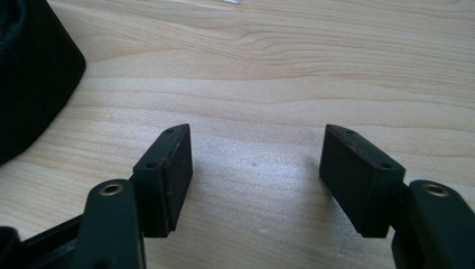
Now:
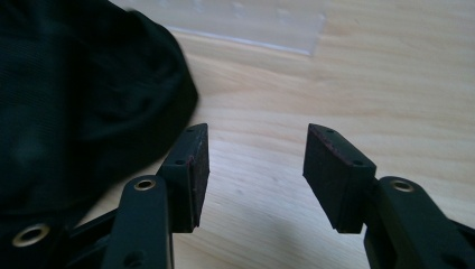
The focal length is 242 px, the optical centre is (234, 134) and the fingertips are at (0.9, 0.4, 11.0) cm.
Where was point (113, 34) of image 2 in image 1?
out of view
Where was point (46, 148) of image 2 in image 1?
out of view
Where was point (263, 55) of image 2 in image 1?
[178, 5]
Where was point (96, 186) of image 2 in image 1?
out of view
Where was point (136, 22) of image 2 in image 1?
out of view
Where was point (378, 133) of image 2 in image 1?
[315, 99]
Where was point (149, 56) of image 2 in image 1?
out of view
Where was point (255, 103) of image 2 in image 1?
[163, 68]
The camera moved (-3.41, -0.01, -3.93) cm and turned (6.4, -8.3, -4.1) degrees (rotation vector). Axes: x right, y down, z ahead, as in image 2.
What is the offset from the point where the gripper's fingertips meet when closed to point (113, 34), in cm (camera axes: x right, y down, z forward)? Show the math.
Match in image 1: out of view, so can't triangulate
Depth ~ 15.5 cm
Right of the camera = (x - centre x) * depth / focal length = (113 - 234) * 15.5 / 242 = -7.8 cm
Down from the camera = (y - centre y) * depth / focal length = (34 - 134) * 15.5 / 242 = -6.4 cm
Offset = (right, down, depth) - fingertips = (-7.8, -6.4, 15.5) - (0.9, 0.4, 11.0) = (-8.7, -6.8, 4.5) cm
Between the fingers? no
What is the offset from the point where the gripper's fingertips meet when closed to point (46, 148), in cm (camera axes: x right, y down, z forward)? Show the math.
Match in image 1: out of view, so can't triangulate
Depth ~ 12.8 cm
Right of the camera ~ -10.1 cm
Down from the camera ~ 0.7 cm
Offset = (right, down, depth) - fingertips = (-10.1, 0.7, 12.8) - (0.9, 0.4, 11.0) = (-11.0, 0.3, 1.8) cm
Between the fingers? no
